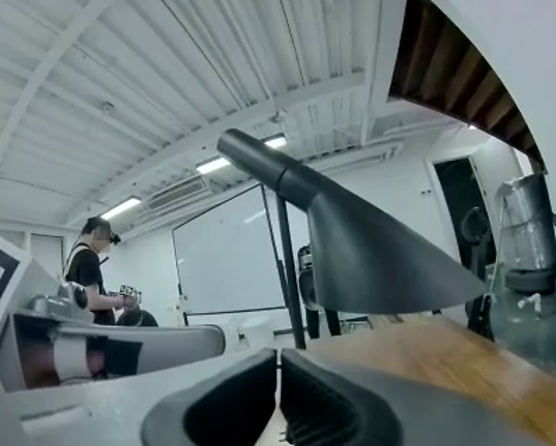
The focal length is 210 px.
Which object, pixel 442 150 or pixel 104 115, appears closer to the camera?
pixel 104 115

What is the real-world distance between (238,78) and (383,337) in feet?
7.84

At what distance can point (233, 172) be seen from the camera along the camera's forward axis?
373.4 cm

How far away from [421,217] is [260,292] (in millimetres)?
3049

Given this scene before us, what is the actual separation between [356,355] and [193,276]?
65.58 inches

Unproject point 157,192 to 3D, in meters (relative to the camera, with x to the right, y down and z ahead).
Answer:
(-2.110, -0.569, 3.419)

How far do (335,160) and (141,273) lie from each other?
464.7 centimetres

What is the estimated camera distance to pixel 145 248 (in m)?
4.32

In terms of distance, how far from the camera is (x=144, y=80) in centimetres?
161.1

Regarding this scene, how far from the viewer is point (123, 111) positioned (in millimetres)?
1842

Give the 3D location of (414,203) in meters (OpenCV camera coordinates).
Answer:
(2.264, -0.363, 3.174)

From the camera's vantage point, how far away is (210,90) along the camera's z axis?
1977mm

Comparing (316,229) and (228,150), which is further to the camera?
(228,150)

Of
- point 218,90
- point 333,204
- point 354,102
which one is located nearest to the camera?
point 333,204

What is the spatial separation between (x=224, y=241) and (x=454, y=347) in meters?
1.59

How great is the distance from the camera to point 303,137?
309.6 cm

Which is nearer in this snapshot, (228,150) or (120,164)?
(228,150)

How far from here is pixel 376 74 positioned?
1779 mm

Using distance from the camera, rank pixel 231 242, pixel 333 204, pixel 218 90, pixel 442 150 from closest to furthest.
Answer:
pixel 333 204 → pixel 231 242 → pixel 218 90 → pixel 442 150

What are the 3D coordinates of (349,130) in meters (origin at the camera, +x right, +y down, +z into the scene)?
(1.069, -1.398, 2.987)

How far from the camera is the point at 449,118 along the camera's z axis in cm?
254.6

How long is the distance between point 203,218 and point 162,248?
118.13 inches

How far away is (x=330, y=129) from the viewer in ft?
9.48
